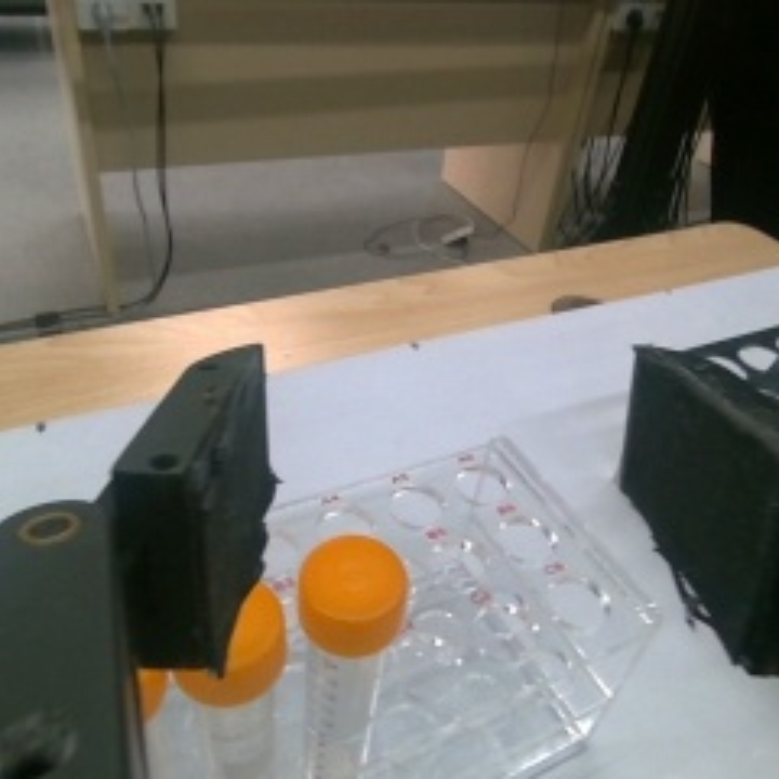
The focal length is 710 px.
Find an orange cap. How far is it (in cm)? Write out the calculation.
Location: (355, 579)
Edge pixels: (353, 537), (353, 657)
Size in pixels = 657 - 537 = 120 px
Physical size ~ 2.2 cm
Depth = focal length * physical size / size in pixels = 710 * 2.2 / 120 = 13.0 cm
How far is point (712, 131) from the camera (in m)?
1.413
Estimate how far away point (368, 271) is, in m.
1.830
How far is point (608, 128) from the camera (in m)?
1.761
